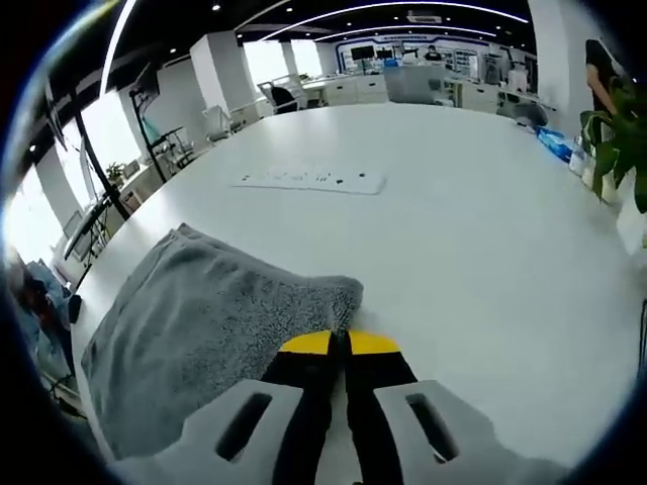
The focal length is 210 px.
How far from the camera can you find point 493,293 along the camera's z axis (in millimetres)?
135

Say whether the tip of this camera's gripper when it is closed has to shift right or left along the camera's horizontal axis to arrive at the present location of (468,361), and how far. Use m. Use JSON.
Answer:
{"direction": "right", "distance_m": 0.081}

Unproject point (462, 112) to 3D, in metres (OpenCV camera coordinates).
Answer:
(0.419, -0.404, 0.520)

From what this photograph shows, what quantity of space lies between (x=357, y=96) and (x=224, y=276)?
2538mm

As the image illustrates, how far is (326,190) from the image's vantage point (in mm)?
285

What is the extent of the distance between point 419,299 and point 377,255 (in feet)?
0.188

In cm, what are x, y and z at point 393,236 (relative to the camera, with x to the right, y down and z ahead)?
(5.8, 0.1, 20.3)

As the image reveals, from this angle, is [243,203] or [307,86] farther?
[307,86]

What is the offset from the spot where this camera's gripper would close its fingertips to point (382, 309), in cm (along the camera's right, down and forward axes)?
(2.5, 0.0, 2.5)

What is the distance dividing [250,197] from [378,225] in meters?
0.212

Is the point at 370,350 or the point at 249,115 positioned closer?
the point at 370,350

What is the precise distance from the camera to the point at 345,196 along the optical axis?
267 mm

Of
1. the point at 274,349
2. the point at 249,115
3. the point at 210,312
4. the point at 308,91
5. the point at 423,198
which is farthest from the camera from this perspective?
the point at 249,115

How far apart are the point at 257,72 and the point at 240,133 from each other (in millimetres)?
4826

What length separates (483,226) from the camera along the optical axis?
187mm

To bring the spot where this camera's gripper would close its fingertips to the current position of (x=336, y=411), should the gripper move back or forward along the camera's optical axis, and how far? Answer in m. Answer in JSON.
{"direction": "back", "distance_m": 0.026}

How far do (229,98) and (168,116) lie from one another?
141.6cm

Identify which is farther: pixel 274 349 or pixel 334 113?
pixel 334 113

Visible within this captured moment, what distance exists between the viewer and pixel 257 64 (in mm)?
3671

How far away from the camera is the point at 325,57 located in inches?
191.96

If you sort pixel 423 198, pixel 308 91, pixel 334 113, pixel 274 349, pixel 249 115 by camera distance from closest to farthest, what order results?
1. pixel 274 349
2. pixel 423 198
3. pixel 334 113
4. pixel 308 91
5. pixel 249 115

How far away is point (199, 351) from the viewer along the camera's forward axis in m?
0.128

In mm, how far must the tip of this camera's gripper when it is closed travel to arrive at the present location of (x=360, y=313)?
28

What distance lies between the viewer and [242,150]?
55.0cm

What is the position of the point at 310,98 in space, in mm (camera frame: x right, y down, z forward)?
(-318, -1875, 2468)

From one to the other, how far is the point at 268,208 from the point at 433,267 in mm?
219

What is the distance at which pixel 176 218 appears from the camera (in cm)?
33.7
